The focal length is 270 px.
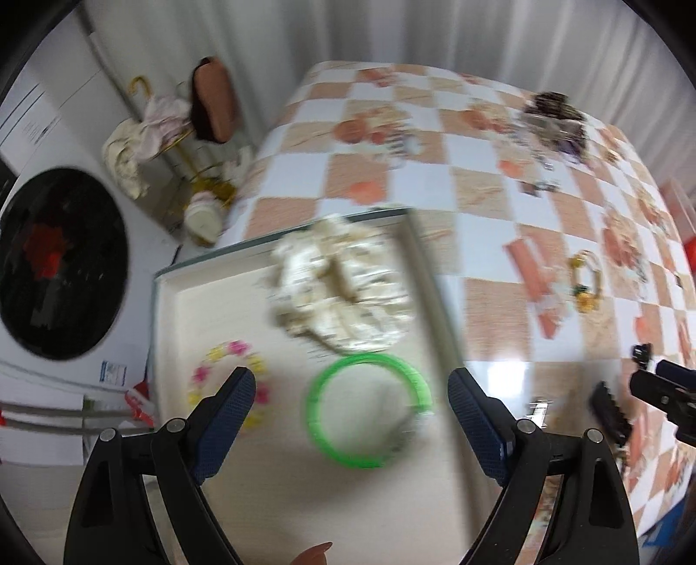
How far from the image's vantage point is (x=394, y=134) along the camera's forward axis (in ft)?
0.884

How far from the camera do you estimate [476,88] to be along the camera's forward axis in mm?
325

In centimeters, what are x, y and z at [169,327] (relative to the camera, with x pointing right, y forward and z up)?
(-15.1, 18.6, -2.5)

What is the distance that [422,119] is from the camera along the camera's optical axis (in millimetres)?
282

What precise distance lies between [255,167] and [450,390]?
0.937ft

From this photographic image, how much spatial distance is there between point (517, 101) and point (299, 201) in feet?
1.451

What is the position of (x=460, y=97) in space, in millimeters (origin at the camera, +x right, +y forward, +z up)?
(171, 309, 313)

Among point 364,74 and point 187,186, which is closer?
point 364,74

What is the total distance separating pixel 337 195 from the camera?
0.237 meters

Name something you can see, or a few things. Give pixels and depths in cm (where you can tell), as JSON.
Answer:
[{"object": "green bangle", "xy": [370, 413]}, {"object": "beaded bracelet", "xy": [202, 374]}, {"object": "cream scrunchie", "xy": [339, 296], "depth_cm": 16.8}, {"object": "tray", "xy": [429, 278], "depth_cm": 17.7}]

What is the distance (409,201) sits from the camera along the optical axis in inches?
9.15

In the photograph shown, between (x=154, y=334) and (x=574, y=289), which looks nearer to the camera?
(x=154, y=334)

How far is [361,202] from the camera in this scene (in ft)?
0.764

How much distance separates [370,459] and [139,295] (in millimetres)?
901

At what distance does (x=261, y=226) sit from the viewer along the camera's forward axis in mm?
228

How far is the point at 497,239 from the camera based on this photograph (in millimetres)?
215

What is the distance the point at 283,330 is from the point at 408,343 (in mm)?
89

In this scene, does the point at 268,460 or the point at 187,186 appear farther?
the point at 187,186
